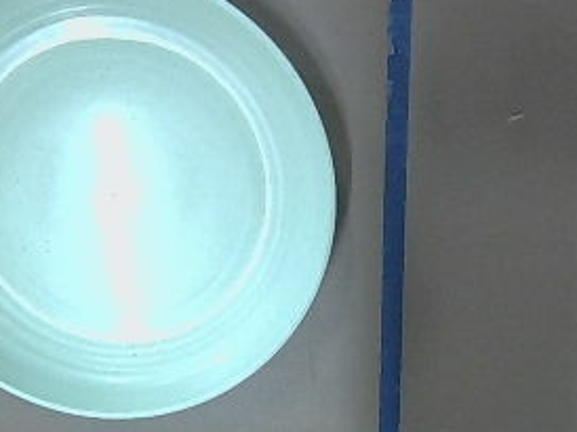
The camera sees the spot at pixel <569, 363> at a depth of 458 millimeters.
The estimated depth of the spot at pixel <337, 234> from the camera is 449 millimeters.
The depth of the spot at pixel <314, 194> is 427 millimeters.
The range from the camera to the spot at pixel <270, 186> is 435 millimeters.
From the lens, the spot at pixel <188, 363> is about 450 millimeters away.
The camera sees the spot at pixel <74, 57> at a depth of 428 millimeters.
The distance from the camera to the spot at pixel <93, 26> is 423 millimeters.
